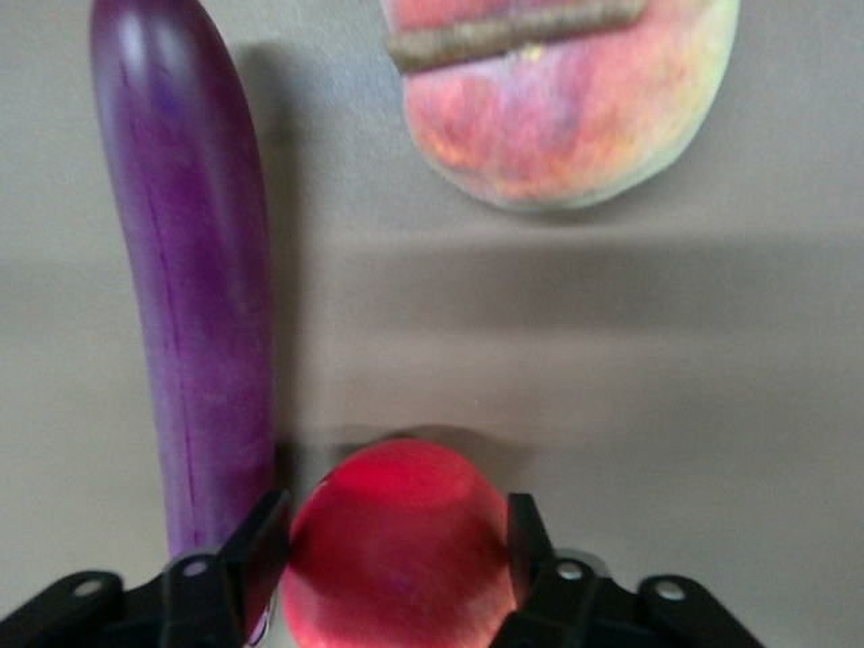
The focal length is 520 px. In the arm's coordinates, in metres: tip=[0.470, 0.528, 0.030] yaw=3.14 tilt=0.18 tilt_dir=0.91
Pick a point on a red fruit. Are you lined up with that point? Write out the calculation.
Red fruit: at (397, 563)
Going straight down, the gripper lands at: (401, 516)
Error right in the picture ≈ 0.004 m
Error up in the picture ≈ 0.003 m
Picture right, in the arm's axes = (cos(yaw), sin(yaw)) = (cos(3.14), sin(3.14)) = (-1.000, 0.002)
Picture up, in the arm's axes = (-sin(yaw), cos(yaw)) = (-0.002, -1.000)
Move = error right × picture right + error up × picture up = 0.004 × (-1.000, 0.002) + 0.003 × (-0.002, -1.000) = (-0.004, -0.003) m
Target = tip + move = (0.470, 0.528) + (-0.004, -0.003) = (0.466, 0.525) m
Length of the move = √((-0.004)² + (-0.003)²) = 0.005 m
Lined up (within 0.02 m)? 0.005 < 0.02, so yes
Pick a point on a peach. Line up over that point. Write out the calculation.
Peach: at (547, 124)
Going straight down, the gripper lands at: (401, 516)
Error right in the picture ≈ 0.038 m
Error up in the picture ≈ 0.111 m
Picture right, in the arm's axes = (cos(yaw), sin(yaw)) = (cos(3.14), sin(3.14)) = (-1.000, 0.002)
Picture up, in the arm's axes = (-sin(yaw), cos(yaw)) = (-0.002, -1.000)
Move = error right × picture right + error up × picture up = 0.038 × (-1.000, 0.002) + 0.111 × (-0.002, -1.000) = (-0.038, -0.111) m
Target = tip + move = (0.470, 0.528) + (-0.038, -0.111) = (0.432, 0.417) m
Length of the move = √((-0.038)² + (-0.111)²) = 0.117 m
Lined up already (within 0.02 m)? 0.117 ≥ 0.02, so no
